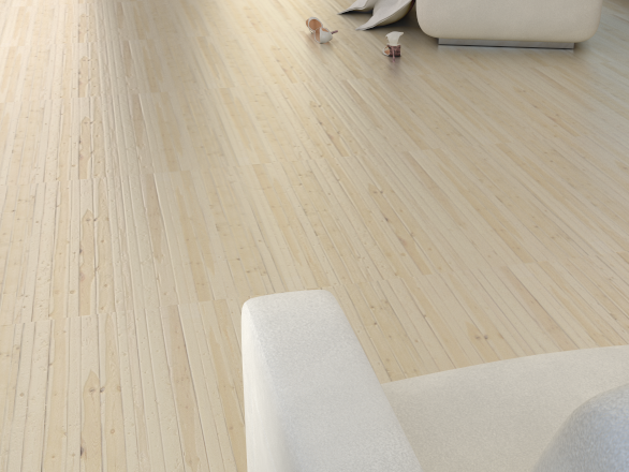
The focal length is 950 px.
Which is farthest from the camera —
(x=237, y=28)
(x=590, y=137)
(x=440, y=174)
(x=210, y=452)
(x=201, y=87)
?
(x=237, y=28)

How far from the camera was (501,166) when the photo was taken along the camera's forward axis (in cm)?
326

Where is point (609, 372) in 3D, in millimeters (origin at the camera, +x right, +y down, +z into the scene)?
(462, 214, 1478)

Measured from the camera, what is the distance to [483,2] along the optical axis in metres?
4.49

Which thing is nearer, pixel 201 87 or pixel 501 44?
pixel 201 87

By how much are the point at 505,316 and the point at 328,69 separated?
2.23m

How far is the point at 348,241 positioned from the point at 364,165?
59cm

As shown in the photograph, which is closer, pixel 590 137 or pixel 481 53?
pixel 590 137

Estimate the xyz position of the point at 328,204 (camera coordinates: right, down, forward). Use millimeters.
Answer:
(46, -100, 2988)

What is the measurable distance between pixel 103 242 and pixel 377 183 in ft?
3.00

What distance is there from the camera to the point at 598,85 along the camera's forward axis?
4105 millimetres

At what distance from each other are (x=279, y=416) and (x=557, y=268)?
1.65 m

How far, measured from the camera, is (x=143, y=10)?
5400 mm

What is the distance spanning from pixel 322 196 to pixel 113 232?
0.66 m

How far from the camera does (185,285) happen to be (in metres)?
2.53

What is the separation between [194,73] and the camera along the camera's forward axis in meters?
4.28

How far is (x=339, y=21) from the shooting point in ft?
16.9

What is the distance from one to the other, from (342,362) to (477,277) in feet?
4.71

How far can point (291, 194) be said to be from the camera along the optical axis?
10.0ft

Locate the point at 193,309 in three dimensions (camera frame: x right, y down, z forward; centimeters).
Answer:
(-30, 18, 242)

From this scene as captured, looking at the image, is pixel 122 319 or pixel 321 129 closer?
pixel 122 319

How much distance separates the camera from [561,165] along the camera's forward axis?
3.27m

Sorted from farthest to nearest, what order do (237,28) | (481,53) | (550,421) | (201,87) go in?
(237,28), (481,53), (201,87), (550,421)
